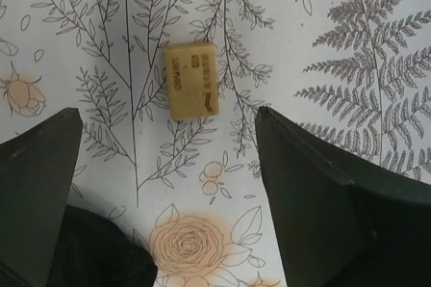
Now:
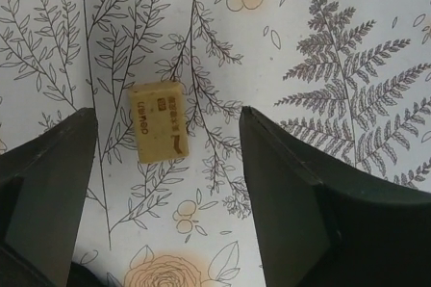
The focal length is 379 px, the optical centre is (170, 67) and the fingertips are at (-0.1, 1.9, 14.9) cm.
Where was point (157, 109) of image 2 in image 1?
[191, 65]
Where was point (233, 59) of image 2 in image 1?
[264, 23]
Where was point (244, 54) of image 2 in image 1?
[276, 19]
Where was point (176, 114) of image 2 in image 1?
[209, 71]
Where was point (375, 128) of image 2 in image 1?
[403, 100]
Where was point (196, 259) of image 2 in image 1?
[220, 221]
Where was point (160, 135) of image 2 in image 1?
[192, 91]
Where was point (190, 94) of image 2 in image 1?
[221, 56]
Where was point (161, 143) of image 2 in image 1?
[192, 99]
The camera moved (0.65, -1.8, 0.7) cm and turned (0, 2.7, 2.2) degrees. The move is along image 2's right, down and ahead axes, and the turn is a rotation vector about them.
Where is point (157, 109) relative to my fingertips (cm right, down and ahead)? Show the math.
In image 1: (191, 65)
Lens distortion: small
Without the rotation = (191, 65) rotated by (0, -2.7, -2.2) degrees = (173, 65)
Shift in y = 65 - 109 = -44 px
Pixels from centre = 65 - 67 = -2 px
Depth = (focal length * move down - pixels from centre * move ahead) / shift = (379 * (-1.8) - (-2) * 0.7) / (-44) = (-682.2 - (-1.4)) / (-44) = -680.8 / (-44) = 15.5 cm
Right of the camera = (x - centre x) * depth / focal length = (157 - 170) * 15.5 / 379 = -0.5 cm
Down from the camera = (y - centre y) * depth / focal length = (109 - 67) * 15.5 / 379 = 1.7 cm
From the fingertips = (right, down, depth) - fingertips = (-0.5, 1.7, 15.5) - (-0.1, 1.9, 14.9) = (-0.4, -0.2, 0.6) cm
If I closed now, would that point be between the fingertips? maybe
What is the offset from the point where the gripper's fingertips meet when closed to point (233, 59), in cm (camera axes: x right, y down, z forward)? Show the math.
In image 1: (264, 23)
Lens distortion: small
Without the rotation = (264, 23) rotated by (0, -2.7, -2.2) degrees = (244, 20)
Shift in y = 20 - 59 = -39 px
Pixels from centre = 20 - 67 = -47 px
Depth = (focal length * move down - pixels from centre * move ahead) / shift = (379 * (-1.8) - (-47) * 0.7) / (-39) = (-682.2 - (-32.9)) / (-39) = -649.3 / (-39) = 16.6 cm
Right of the camera = (x - centre x) * depth / focal length = (233 - 170) * 16.6 / 379 = 2.8 cm
Down from the camera = (y - centre y) * depth / focal length = (59 - 67) * 16.6 / 379 = -0.4 cm
From the fingertips = (right, down, depth) - fingertips = (2.8, -0.4, 16.6) - (-0.1, 1.9, 14.9) = (2.9, -2.3, 1.7) cm
If I closed now, would that point be between the fingertips? no
